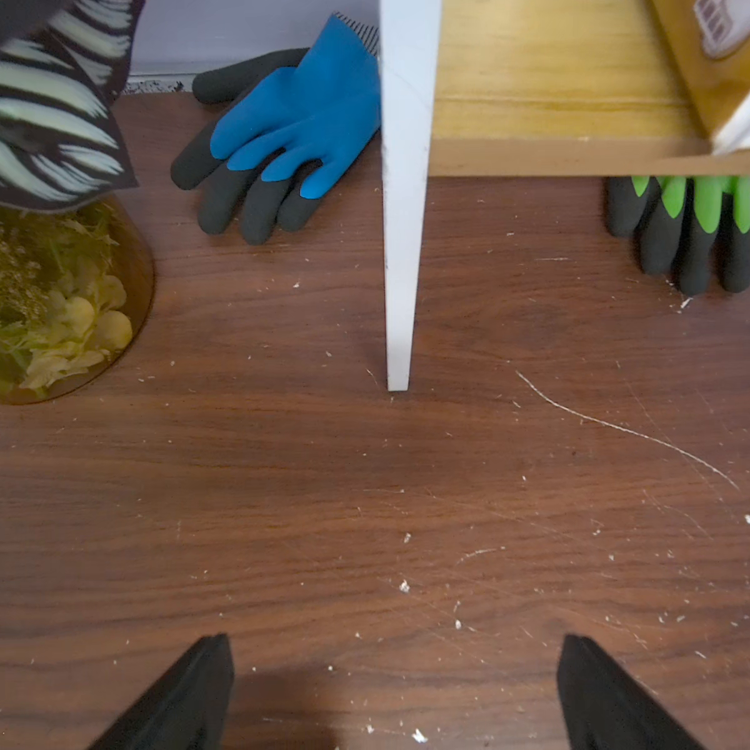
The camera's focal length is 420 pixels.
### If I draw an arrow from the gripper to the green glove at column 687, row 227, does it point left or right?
right

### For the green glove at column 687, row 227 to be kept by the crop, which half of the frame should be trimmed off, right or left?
left

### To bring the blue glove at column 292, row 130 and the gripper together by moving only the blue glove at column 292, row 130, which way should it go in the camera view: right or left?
right

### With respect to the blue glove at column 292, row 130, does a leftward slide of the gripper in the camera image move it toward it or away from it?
toward it

